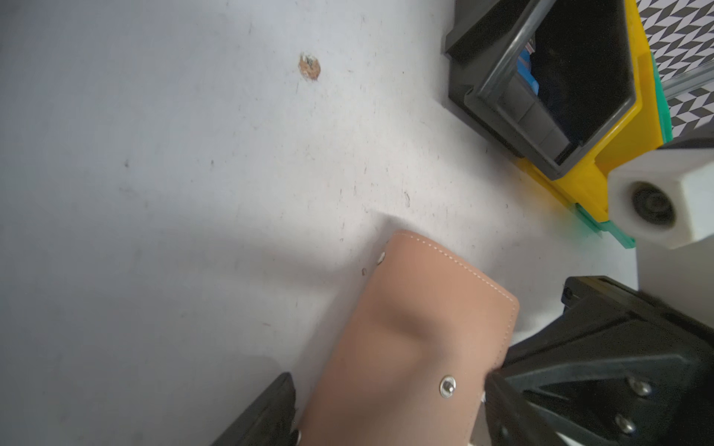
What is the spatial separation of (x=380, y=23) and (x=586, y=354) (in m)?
0.199

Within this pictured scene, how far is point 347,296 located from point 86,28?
122 millimetres

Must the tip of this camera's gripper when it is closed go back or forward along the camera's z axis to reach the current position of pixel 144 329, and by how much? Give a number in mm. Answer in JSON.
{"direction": "back", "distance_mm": 19}

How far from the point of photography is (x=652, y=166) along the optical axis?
10.8 cm

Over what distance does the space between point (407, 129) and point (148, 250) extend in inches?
5.32

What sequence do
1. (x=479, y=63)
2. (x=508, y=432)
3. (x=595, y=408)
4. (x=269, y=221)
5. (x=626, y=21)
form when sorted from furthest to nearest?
(x=626, y=21), (x=479, y=63), (x=595, y=408), (x=269, y=221), (x=508, y=432)

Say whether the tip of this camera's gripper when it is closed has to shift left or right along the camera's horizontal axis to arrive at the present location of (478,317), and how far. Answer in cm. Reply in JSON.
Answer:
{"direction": "right", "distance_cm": 5.0}

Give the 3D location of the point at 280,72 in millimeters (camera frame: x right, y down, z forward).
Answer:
(-42, -69, 111)

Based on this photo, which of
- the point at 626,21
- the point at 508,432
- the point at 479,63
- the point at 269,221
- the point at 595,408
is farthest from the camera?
the point at 626,21

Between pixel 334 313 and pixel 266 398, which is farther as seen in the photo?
pixel 334 313

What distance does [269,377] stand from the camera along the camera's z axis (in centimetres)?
9.5

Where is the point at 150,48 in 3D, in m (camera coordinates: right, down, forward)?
(-0.077, -0.060, 0.085)

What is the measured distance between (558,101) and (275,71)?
23.1cm

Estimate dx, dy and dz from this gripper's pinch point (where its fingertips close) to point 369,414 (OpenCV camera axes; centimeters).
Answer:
(-0.3, 1.7, 0.6)

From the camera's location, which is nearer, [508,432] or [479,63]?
[508,432]

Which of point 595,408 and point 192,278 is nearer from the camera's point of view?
point 192,278

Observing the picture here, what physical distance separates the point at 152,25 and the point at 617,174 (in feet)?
0.660

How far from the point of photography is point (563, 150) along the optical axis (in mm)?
189

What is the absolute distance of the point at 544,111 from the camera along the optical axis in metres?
0.165

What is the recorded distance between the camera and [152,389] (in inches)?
2.99

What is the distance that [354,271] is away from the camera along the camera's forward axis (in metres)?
0.121

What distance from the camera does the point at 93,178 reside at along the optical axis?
74 mm

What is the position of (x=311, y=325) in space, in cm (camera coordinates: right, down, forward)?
(-2.8, 3.5, 10.6)

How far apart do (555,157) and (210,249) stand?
22.8cm

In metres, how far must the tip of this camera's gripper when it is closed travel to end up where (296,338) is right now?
0.035

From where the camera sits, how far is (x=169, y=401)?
0.255 ft

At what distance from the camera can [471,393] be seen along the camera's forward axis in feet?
0.379
